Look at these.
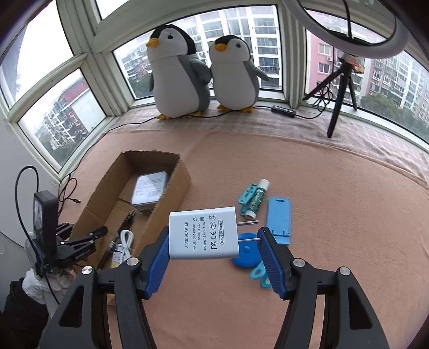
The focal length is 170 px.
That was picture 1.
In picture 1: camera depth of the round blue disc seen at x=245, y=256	205mm
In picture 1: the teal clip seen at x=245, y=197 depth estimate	248mm
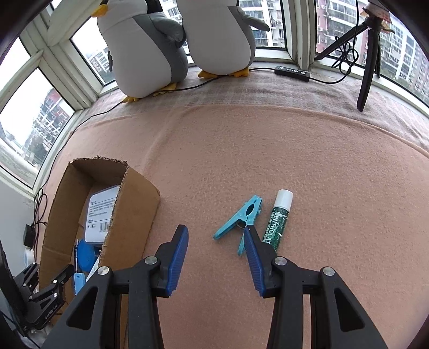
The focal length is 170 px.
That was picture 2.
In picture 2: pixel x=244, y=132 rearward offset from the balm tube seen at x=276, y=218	67mm
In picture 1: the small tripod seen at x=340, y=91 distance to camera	245mm
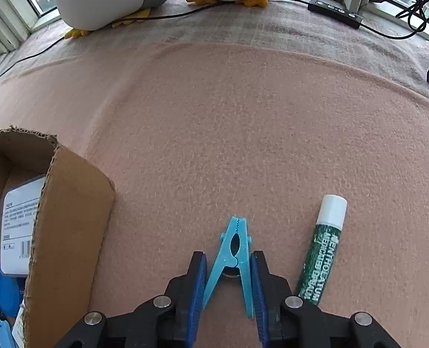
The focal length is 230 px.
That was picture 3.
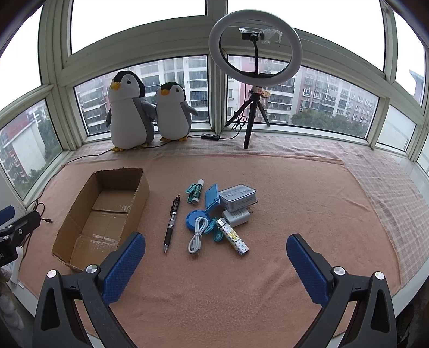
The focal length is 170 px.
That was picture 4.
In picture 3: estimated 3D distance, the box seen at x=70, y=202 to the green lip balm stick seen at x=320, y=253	130mm
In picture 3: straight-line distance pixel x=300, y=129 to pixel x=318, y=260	89mm
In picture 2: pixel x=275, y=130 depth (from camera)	190mm
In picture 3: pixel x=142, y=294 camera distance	121mm
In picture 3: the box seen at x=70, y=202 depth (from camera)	98mm
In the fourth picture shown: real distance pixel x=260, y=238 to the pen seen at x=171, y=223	181mm
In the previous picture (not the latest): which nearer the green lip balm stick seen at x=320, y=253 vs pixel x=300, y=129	the green lip balm stick seen at x=320, y=253
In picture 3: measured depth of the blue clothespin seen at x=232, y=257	113mm
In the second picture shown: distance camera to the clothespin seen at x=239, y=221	147mm
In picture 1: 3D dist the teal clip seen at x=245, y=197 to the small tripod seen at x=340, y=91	330mm
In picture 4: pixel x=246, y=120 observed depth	577mm
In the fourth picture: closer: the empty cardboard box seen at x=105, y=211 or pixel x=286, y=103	the empty cardboard box seen at x=105, y=211
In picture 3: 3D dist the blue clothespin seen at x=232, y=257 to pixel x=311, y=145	90mm
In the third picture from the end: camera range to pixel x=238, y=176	175mm
